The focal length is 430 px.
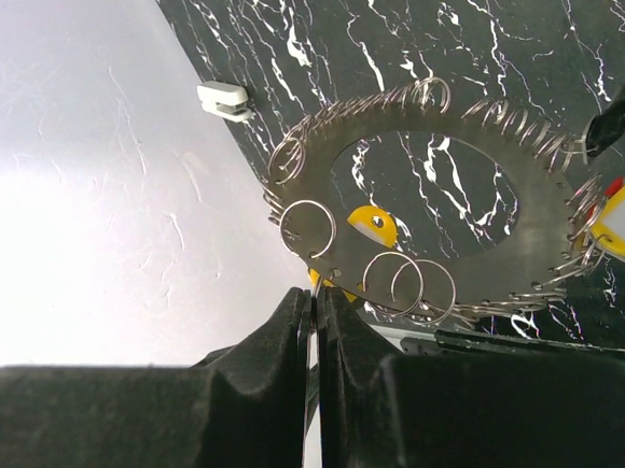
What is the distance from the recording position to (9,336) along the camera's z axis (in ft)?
1.835

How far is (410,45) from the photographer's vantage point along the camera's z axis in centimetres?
33.5

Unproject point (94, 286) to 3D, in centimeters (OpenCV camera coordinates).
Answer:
(-31.0, 7.5, 60.8)

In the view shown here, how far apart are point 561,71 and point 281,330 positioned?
259 millimetres

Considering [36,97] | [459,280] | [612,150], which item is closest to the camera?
[459,280]

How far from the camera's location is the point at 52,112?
23.28 inches

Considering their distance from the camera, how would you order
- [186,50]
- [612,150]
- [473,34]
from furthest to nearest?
1. [186,50]
2. [473,34]
3. [612,150]

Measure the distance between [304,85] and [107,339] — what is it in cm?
45.0

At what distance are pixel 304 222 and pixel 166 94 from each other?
1.897ft

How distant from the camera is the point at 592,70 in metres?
0.244

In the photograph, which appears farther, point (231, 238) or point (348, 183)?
point (231, 238)

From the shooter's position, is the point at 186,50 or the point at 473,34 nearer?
the point at 473,34

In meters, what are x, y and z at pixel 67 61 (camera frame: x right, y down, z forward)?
(-0.344, -0.242, 0.601)

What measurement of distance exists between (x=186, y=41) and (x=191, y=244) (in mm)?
306

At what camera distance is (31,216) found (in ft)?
1.893

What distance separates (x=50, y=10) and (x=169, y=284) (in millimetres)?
418

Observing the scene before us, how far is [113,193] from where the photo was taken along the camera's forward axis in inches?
24.55

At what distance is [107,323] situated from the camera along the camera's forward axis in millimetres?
614

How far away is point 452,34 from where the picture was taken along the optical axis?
0.991 feet

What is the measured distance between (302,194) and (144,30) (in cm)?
61.4

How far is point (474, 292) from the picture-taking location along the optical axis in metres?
0.158

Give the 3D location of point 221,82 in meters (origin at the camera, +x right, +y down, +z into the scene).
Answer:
(-0.127, -0.212, 0.595)

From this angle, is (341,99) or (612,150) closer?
(612,150)
